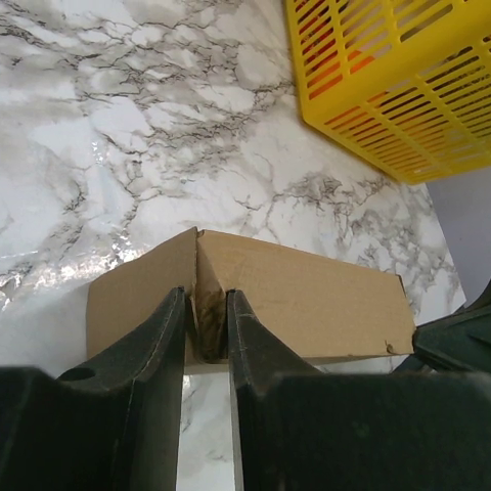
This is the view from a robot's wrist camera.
> Which one is the hand closer to, the plain brown cardboard paper box at (x=337, y=311) or the yellow basket at (x=430, y=87)?
I'd say the plain brown cardboard paper box.
